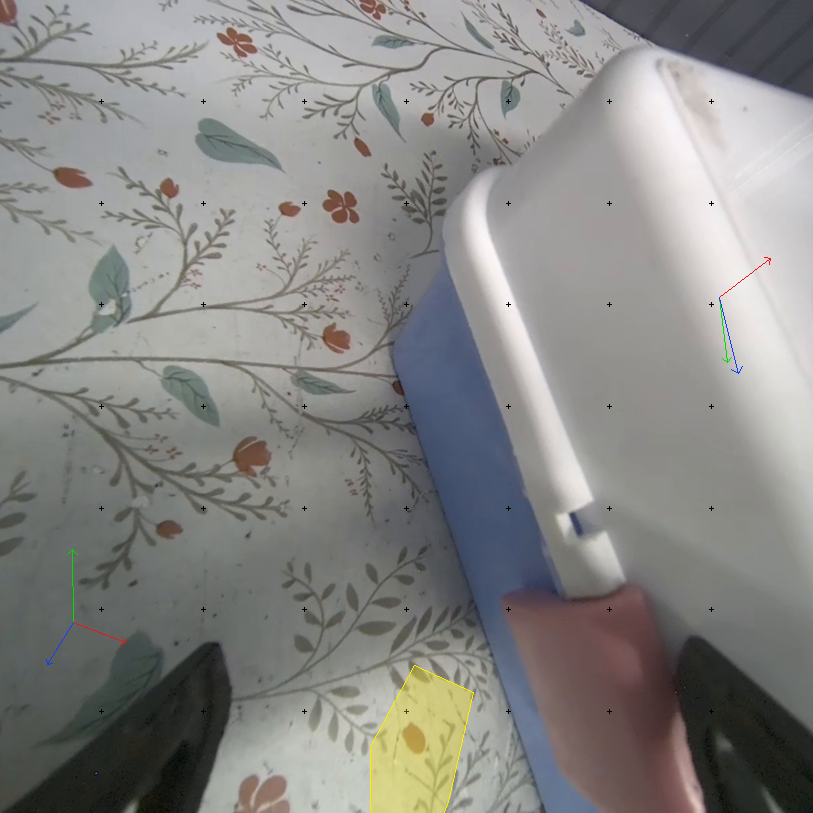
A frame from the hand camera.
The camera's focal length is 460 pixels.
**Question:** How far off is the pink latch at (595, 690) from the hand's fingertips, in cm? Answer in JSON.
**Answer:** {"answer_cm": 3.7}

